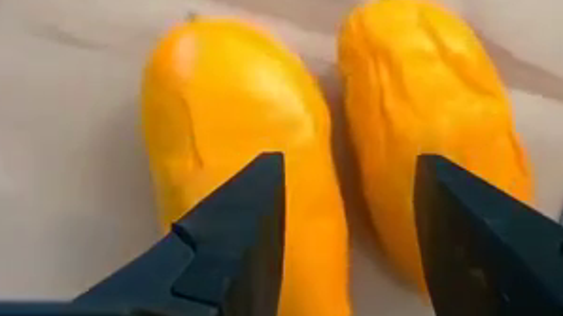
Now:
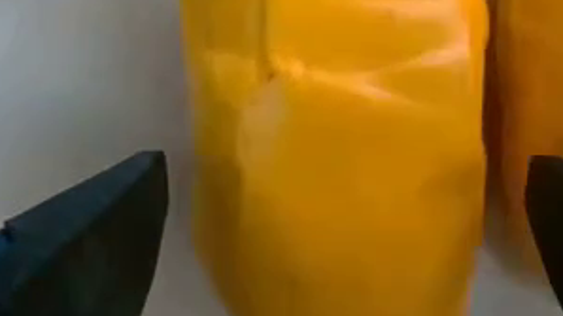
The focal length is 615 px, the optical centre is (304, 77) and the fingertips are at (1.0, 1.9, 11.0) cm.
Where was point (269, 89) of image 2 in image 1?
[201, 173]
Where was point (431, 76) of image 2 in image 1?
[296, 149]
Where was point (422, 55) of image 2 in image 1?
[288, 138]
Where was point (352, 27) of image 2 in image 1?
[244, 129]
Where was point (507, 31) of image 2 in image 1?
[346, 118]
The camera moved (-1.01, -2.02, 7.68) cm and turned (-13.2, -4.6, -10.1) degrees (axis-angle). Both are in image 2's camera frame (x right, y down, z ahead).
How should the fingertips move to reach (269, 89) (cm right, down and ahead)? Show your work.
Same point in image 1: (201, 173)
Lens distortion: small
Without the rotation = (201, 173) rotated by (13.2, 4.6, 10.1) degrees = (249, 16)
Parallax in y = 16 − 89 = -73 px
Pixels from centre = 16 − 77 = -61 px
Depth = (focal length × move down − pixels from centre × move ahead) ÷ parallax = (615 × (-2.02) − (-61) × 7.68) ÷ (-73) = (-1242.3 − (-468.48)) ÷ (-73) = -773.82 ÷ (-73) = 10.6 cm
Right of the camera = (x − centre x) × depth ÷ focal length = (269 − 304) × 10.6 ÷ 615 = -0.6 cm
Down from the camera = (y − centre y) × depth ÷ focal length = (89 − 77) × 10.6 ÷ 615 = 0.2 cm
Offset = (right, down, depth) − fingertips = (-0.6, 0.2, 10.6) − (1.0, 1.9, 11.0) = (-1.6, -1.7, -0.4) cm
Is that point where the fingertips would close? maybe
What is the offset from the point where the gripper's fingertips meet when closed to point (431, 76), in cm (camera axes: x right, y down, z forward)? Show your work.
Same point in image 1: (296, 149)
Lens distortion: small
Without the rotation = (296, 149) rotated by (13.2, 4.6, 10.1) degrees = (345, 9)
Parallax in x = 345 − 431 = -86 px
Pixels from centre = 345 − 304 = 41 px
Depth = (focal length × move right − pixels from centre × move ahead) ÷ parallax = (615 × (-1.01) − 41 × 7.68) ÷ (-86) = (-621.15 − 314.88) ÷ (-86) = -936.03 ÷ (-86) = 10.9 cm
Right of the camera = (x − centre x) × depth ÷ focal length = (431 − 304) × 10.9 ÷ 615 = 2.3 cm
Down from the camera = (y − centre y) × depth ÷ focal length = (76 − 77) × 10.9 ÷ 615 = 0.0 cm
Offset = (right, down, depth) − fingertips = (2.3, 0.0, 10.9) − (1.0, 1.9, 11.0) = (1.3, -1.9, -0.1) cm
Is that point where the fingertips would close? no
